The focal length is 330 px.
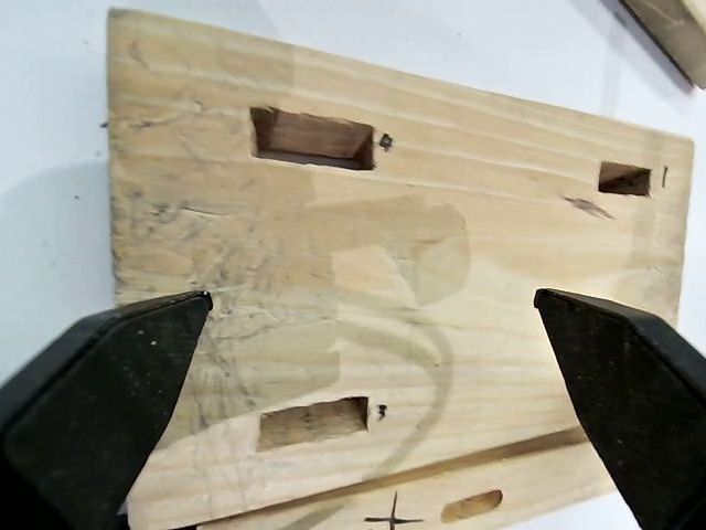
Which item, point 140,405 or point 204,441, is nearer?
point 140,405

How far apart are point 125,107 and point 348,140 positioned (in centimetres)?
6.1

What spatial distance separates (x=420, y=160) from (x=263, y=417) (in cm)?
9.9

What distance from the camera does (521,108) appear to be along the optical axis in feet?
0.400

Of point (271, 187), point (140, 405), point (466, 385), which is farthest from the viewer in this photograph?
point (466, 385)

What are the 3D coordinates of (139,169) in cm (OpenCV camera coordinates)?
(-5.9, -2.9, 8.7)

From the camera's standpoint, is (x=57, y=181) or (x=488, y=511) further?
(x=488, y=511)

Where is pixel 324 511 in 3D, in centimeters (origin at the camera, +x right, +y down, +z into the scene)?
(-1.4, 8.0, 11.7)

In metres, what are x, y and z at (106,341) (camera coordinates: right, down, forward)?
(-0.047, 0.011, 0.060)

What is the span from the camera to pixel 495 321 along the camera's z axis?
0.426 ft

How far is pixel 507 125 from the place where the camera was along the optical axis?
0.396 feet

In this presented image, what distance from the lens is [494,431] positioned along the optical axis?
13.7 cm

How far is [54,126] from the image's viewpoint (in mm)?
100

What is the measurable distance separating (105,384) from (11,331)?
2.99 inches

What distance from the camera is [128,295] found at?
9.1 centimetres

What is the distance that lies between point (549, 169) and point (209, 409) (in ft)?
0.479

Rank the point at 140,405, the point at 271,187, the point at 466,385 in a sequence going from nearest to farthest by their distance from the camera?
the point at 140,405, the point at 271,187, the point at 466,385

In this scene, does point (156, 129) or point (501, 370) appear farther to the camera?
point (501, 370)

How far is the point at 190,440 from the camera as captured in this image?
98mm

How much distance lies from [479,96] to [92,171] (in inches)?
5.07

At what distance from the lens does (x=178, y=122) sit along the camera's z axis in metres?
0.088

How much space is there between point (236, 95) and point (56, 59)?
0.196 ft

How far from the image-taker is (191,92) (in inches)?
3.48
